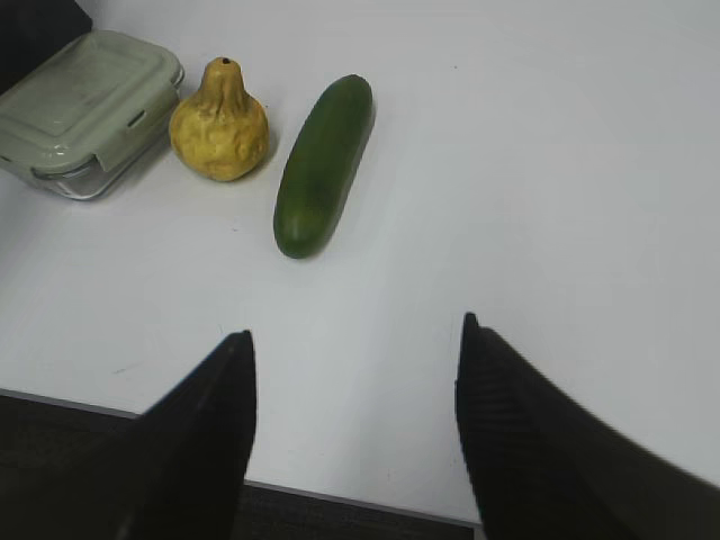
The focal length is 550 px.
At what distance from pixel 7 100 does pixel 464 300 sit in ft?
1.18

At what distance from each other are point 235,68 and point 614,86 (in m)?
0.33

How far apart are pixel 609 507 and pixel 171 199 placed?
1.364 feet

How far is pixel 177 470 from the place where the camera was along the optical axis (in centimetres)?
7.1

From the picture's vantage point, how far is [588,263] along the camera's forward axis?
1.284 feet

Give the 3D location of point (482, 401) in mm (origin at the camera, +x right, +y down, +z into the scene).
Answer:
(22, 28, 103)

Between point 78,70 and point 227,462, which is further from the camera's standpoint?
point 78,70

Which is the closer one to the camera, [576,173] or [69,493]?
[69,493]

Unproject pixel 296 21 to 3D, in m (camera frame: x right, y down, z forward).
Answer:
(-0.067, -0.230, 0.560)

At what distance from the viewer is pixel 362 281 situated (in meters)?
0.39

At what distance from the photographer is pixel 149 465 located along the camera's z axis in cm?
7.1

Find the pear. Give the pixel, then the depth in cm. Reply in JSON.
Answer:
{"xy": [219, 123], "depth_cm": 39.7}

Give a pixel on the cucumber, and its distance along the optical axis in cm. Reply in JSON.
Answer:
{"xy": [323, 165], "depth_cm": 39.9}

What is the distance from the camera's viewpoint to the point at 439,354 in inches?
13.97

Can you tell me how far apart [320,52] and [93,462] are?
0.51 m

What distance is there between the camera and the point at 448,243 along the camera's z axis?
406 mm

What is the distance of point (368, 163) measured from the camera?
45.4 cm

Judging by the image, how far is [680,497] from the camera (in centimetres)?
6.3

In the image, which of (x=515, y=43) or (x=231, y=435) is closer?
(x=231, y=435)

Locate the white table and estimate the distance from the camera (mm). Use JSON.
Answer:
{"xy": [540, 169], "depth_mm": 445}

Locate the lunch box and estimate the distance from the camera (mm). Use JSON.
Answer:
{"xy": [84, 109], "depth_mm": 399}
